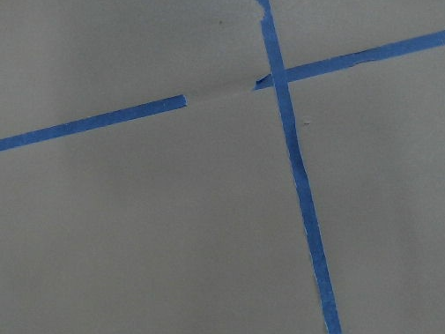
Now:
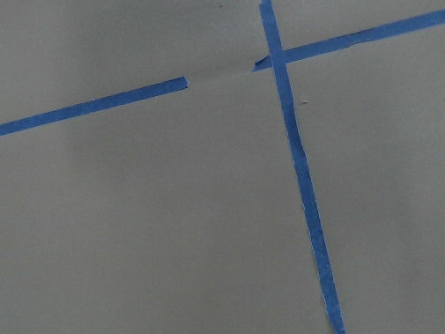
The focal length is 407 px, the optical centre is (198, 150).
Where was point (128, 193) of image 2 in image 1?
[124, 214]
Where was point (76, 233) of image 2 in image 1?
[70, 256]
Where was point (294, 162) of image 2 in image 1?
[296, 185]
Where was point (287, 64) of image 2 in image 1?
[289, 84]
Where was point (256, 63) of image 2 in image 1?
[257, 82]
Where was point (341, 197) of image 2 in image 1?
[344, 222]
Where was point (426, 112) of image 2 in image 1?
[431, 134]
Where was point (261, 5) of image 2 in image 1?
[262, 22]
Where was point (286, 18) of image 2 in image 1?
[288, 35]
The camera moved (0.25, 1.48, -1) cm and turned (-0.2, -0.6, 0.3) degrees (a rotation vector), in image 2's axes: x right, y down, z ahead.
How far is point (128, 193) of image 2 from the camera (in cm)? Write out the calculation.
In image 1: (124, 214)
Lens distortion: small
Corrected for the turn = (124, 214) rotated by (0.2, 0.6, -0.3) degrees = (129, 213)
Disparity in y = 213 - 193 = 20 px
Pixels from centre = 213 - 150 = 63 px
Depth = (focal length × move down - pixels from centre × move ahead) / disparity = (407 × 1.48 - 63 × (-1)) / 20 = (602.36 - (-63)) / 20 = 665.36 / 20 = 33.3 cm
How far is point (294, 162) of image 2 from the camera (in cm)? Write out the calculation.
In image 1: (296, 185)
Lens distortion: small
Corrected for the turn = (296, 185) rotated by (0.2, 0.6, -0.3) degrees = (301, 183)
Disparity in y = 183 - 162 = 21 px
Pixels from centre = 183 - 150 = 33 px
Depth = (focal length × move down - pixels from centre × move ahead) / disparity = (407 × 1.48 - 33 × (-1)) / 21 = (602.36 - (-33)) / 21 = 635.36 / 21 = 30.3 cm
